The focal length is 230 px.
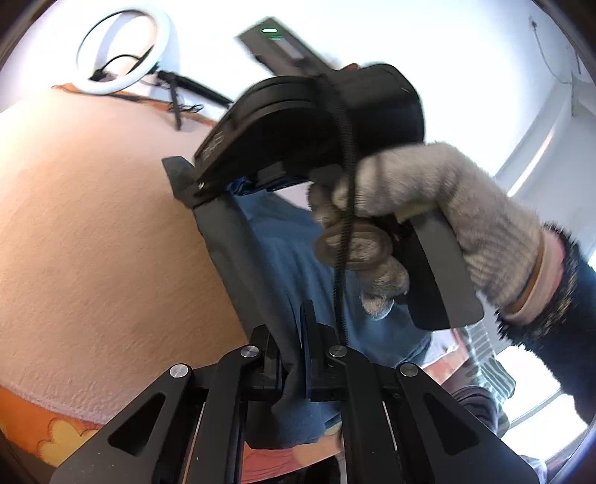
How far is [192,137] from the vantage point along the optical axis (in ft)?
1.143

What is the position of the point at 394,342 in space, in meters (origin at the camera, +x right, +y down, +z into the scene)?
(0.120, 0.113, 0.242)

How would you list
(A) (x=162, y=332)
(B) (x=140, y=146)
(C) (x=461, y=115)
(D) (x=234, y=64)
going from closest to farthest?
(A) (x=162, y=332)
(B) (x=140, y=146)
(D) (x=234, y=64)
(C) (x=461, y=115)

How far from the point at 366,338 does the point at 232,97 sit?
0.575m

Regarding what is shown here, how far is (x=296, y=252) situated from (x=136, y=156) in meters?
0.242

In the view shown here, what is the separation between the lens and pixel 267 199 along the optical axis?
0.263 meters

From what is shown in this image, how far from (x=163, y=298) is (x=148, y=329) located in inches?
1.15

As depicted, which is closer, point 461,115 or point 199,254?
point 199,254

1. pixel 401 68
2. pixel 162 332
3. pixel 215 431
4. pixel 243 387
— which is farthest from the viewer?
pixel 401 68

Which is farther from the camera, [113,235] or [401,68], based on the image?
[401,68]

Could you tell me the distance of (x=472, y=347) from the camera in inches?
19.09

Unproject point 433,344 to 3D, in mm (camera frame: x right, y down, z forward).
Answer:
(262, 182, 348)

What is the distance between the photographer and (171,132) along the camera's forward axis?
1.044 ft

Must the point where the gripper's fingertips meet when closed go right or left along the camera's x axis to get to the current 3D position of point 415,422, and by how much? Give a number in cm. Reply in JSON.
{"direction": "right", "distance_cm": 3.2}

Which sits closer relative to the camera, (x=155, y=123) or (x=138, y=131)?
(x=138, y=131)

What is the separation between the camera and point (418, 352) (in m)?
0.258

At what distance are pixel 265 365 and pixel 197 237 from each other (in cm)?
17.1

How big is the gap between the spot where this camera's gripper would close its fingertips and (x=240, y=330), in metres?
0.068

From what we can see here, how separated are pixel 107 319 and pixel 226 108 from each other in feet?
1.775

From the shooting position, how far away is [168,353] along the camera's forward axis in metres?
0.125

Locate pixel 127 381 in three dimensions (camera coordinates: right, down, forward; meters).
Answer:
(-0.102, 0.081, 0.094)

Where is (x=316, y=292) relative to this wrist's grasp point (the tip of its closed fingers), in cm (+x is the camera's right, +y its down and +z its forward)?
(2.0, 0.5, 7.8)

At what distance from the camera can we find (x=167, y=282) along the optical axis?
0.161 m

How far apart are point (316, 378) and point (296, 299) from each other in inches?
4.91

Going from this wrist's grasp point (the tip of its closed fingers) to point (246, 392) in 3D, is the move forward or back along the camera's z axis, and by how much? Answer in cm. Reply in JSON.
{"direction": "back", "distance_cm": 6.7}

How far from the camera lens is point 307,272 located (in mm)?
219

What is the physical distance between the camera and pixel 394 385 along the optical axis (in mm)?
61
